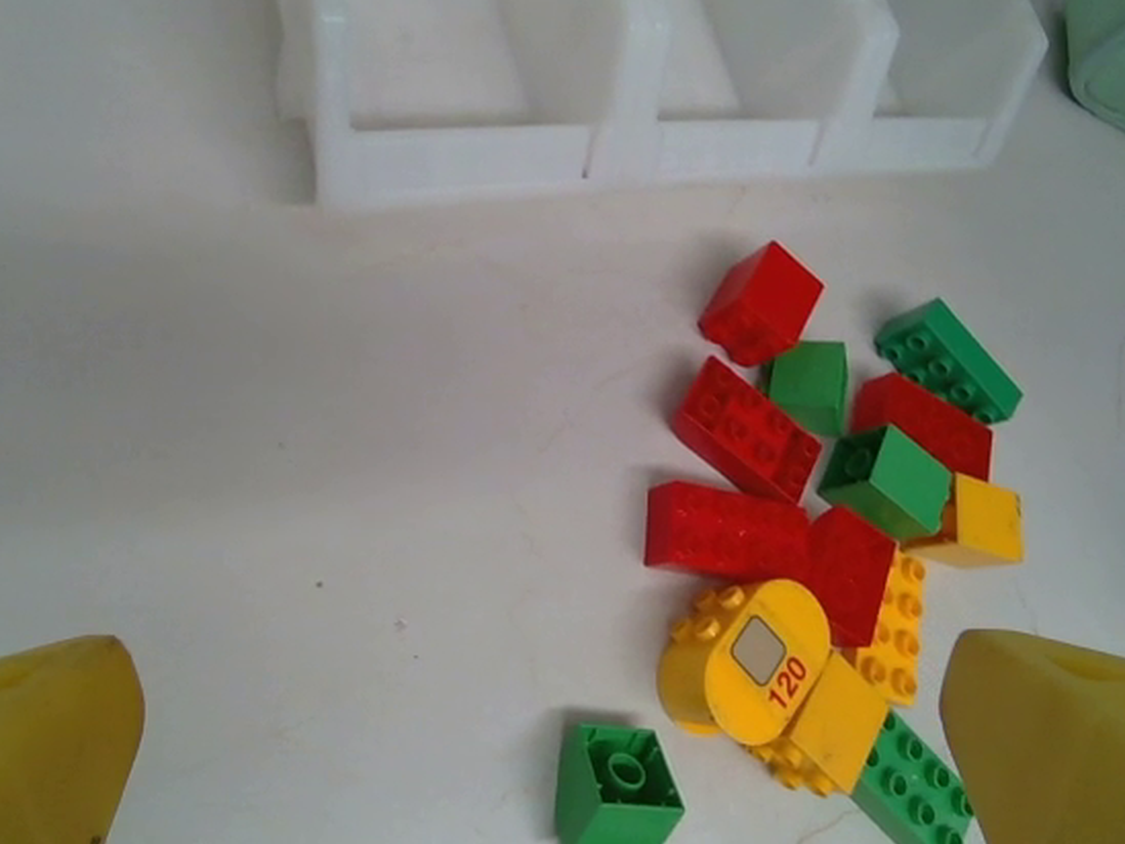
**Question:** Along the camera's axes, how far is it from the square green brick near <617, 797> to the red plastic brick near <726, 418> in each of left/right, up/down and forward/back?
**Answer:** 5.1 centimeters right / 12.0 centimeters up / 6.3 centimeters forward

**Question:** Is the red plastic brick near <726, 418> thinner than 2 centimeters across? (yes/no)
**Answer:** no

